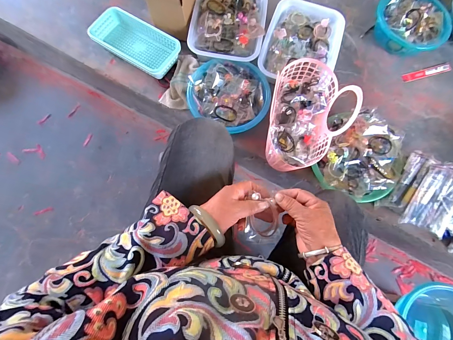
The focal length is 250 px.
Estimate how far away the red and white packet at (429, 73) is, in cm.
80.1
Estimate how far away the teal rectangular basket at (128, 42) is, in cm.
74.5
